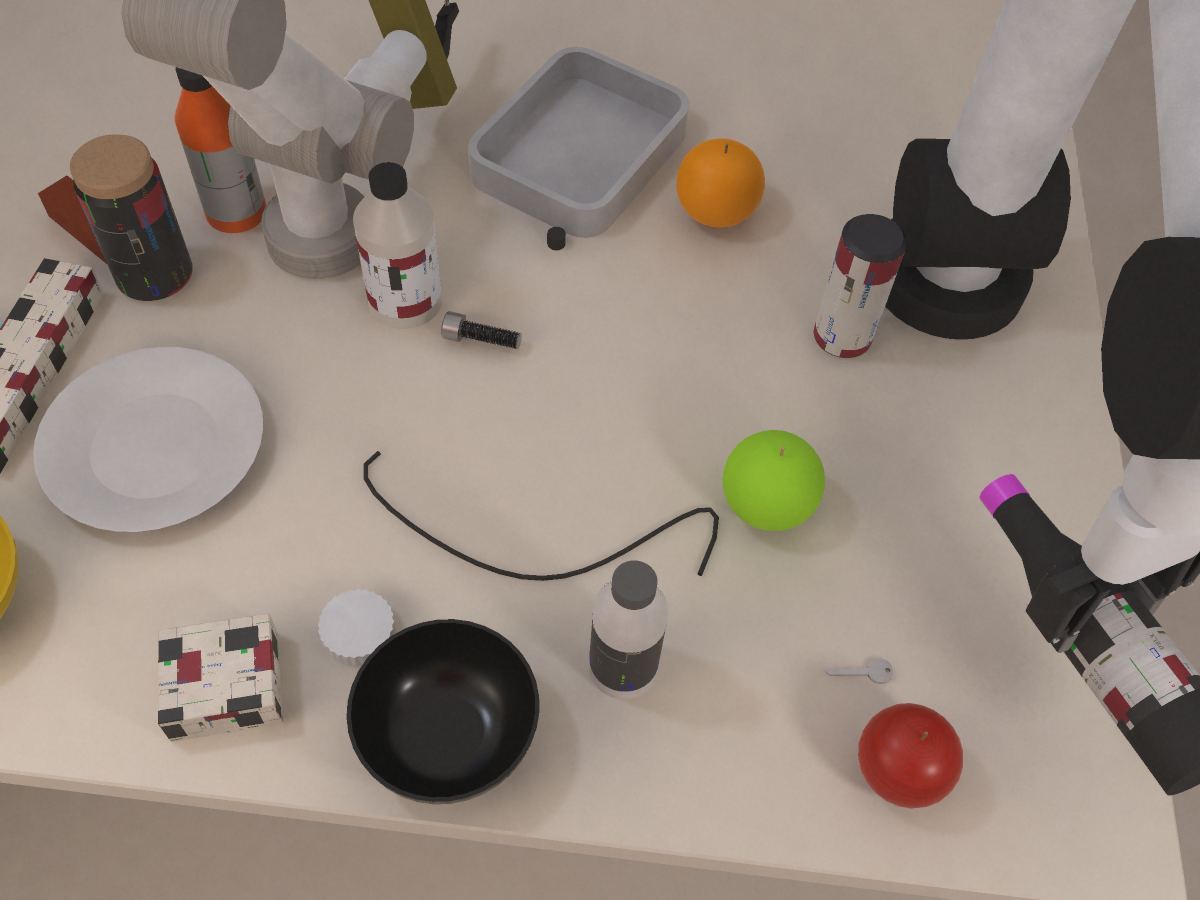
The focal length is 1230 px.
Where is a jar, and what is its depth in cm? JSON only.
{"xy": [131, 216], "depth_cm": 100.9}
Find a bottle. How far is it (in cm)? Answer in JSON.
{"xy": [627, 631], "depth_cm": 82.4}
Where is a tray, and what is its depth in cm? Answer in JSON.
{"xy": [578, 141], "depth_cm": 122.9}
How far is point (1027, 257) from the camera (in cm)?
104.4
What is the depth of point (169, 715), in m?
0.85
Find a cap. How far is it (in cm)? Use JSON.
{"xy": [556, 238], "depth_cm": 114.2}
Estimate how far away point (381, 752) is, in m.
0.86
